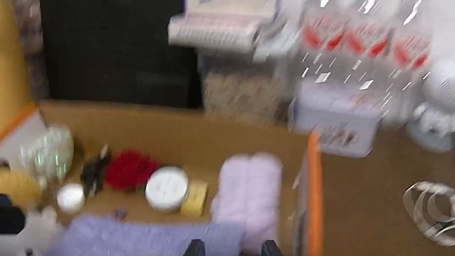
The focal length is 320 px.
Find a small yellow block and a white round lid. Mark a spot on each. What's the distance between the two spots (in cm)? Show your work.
Small yellow block: pixel (193, 207), depth ≈ 29.0 cm
White round lid: pixel (166, 186), depth ≈ 29.2 cm
Difference in the image plane ≈ 3.1 cm
Depth difference = 29.2 - 29.0 = 0.2 cm
Straight-line distance = √(difference in the image plane² + depth difference²) = √(3.1² + 0.2²) = 3.1 cm
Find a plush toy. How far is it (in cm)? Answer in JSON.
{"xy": [18, 254], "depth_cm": 19.5}
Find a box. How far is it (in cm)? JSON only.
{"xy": [179, 138], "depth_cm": 31.7}
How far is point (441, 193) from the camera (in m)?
0.320
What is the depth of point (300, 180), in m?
0.288
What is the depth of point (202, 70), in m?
0.380
